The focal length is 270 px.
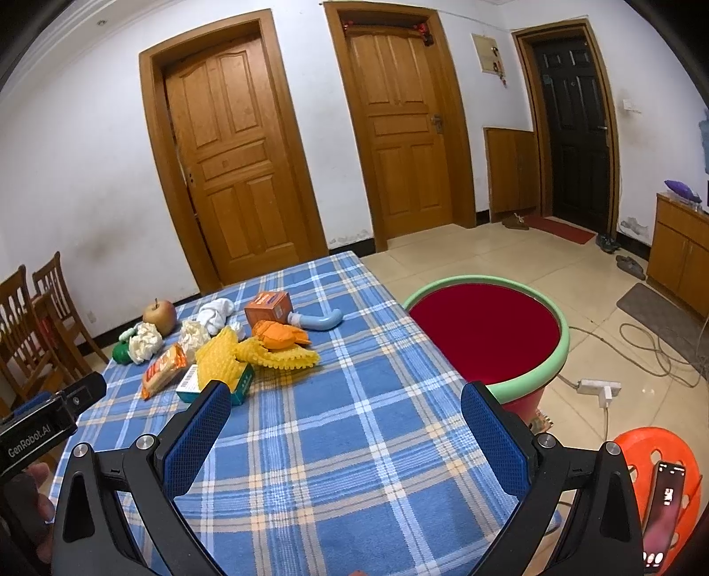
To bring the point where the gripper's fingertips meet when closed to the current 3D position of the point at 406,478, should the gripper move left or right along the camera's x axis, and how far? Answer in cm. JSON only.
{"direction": "right", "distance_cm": 4.0}

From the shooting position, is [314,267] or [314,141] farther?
[314,141]

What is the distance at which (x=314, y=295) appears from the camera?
436mm

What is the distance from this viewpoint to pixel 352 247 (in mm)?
1978

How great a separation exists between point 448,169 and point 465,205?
0.36 m

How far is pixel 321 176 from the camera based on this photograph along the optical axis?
1680mm

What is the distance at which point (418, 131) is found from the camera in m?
1.89

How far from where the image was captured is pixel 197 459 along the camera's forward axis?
7.2 cm

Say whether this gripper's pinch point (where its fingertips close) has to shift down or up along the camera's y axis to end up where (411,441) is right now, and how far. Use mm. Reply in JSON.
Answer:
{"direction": "down", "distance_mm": 72}

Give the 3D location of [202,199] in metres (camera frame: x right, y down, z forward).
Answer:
(-1.109, -0.788, 1.755)

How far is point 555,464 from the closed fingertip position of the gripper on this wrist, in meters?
0.10

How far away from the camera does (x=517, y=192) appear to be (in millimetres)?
2126

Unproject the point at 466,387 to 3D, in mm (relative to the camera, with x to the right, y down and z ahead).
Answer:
(49, 35, 103)

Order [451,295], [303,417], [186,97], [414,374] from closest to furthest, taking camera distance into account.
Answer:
[303,417] < [414,374] < [451,295] < [186,97]

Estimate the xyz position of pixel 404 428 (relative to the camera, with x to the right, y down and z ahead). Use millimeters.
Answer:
(46, 102, 204)

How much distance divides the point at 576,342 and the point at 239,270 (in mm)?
2247

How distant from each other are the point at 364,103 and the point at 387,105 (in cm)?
19.2

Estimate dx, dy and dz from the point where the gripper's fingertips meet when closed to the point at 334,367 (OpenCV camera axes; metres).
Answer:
(-0.016, 0.032, 0.158)

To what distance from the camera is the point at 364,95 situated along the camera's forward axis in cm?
164.6

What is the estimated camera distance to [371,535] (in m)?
0.13

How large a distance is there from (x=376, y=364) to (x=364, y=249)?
1800 mm

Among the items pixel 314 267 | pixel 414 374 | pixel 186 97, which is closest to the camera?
pixel 414 374

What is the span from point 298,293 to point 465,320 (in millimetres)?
289

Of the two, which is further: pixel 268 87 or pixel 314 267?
pixel 268 87

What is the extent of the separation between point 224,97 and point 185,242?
110.7cm

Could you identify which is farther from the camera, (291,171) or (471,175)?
(471,175)

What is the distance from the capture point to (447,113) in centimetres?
176.4
